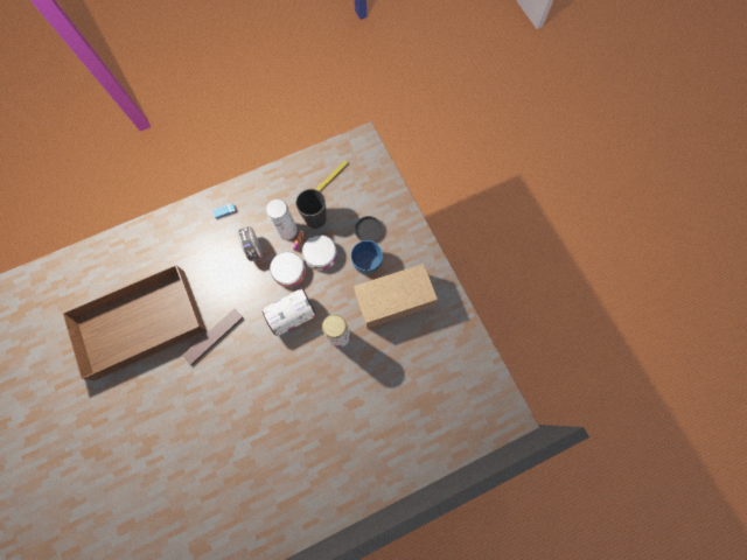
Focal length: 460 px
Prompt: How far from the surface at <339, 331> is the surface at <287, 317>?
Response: ~148 mm.

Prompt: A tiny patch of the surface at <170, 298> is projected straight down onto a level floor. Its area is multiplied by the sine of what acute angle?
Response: ~90 deg.

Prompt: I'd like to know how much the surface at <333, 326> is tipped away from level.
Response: ~0 deg.

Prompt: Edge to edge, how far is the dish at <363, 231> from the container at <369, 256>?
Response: ~15 mm.

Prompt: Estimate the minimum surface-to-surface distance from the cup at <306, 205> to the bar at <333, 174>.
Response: ~39 mm.

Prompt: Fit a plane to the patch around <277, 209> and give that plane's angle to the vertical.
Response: ~89 deg.

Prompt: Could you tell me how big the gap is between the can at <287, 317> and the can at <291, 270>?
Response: ~28 mm.

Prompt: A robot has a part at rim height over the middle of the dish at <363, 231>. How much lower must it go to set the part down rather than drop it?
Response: ~9 mm.

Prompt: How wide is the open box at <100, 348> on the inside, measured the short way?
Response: ~165 mm.

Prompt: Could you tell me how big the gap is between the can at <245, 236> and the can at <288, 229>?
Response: ~50 mm.

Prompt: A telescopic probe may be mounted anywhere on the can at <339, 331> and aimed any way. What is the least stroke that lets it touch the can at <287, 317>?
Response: ~44 mm.

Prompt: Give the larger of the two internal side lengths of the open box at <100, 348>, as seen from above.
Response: ~277 mm.

